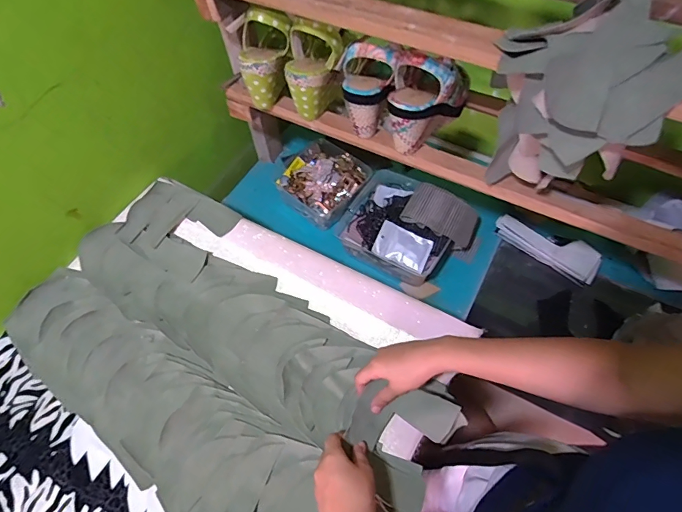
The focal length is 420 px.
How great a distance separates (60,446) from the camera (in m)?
0.55

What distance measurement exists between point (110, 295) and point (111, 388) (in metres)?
0.15

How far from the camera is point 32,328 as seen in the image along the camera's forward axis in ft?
2.05

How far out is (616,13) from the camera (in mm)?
414

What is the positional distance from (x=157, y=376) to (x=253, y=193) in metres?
0.47

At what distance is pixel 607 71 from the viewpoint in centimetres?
40.5

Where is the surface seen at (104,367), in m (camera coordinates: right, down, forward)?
(-0.331, 0.156, 0.591)

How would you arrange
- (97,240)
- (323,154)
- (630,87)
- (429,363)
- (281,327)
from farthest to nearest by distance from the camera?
1. (323,154)
2. (97,240)
3. (281,327)
4. (429,363)
5. (630,87)

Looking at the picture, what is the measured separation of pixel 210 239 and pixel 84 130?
24.0 cm

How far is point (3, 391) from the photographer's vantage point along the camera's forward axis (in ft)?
1.95

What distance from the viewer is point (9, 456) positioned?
1.783 ft

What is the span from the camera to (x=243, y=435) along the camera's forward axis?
548mm

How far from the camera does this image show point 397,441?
0.55 metres

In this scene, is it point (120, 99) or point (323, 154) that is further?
point (323, 154)

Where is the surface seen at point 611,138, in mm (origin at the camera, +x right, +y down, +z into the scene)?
(269, -117, 420)

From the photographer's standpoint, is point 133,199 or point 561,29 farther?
point 133,199

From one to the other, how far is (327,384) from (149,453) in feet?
0.79

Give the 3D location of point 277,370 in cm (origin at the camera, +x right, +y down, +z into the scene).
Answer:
(-8.9, 16.0, 59.4)

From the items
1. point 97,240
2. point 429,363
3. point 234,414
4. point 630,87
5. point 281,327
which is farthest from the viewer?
point 97,240

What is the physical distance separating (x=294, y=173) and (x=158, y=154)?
260 mm

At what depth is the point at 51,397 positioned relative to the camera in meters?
0.58

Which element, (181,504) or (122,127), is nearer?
(181,504)

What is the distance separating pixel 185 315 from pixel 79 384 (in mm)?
163
